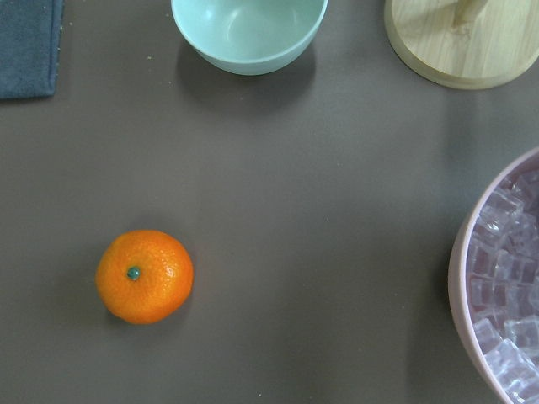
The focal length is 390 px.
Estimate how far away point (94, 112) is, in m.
0.38
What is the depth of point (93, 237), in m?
0.35
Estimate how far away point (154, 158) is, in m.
0.37
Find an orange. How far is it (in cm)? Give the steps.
Location: (145, 269)
Opposite edges: (109, 310), (178, 241)
Apparent span = √((178 - 109)² + (310 - 241)²) = 98 px
Physical span ≈ 7.1 cm
Distance from the camera = focal length · physical span / apparent span = 390 · 7.1 / 98 = 28.3 cm
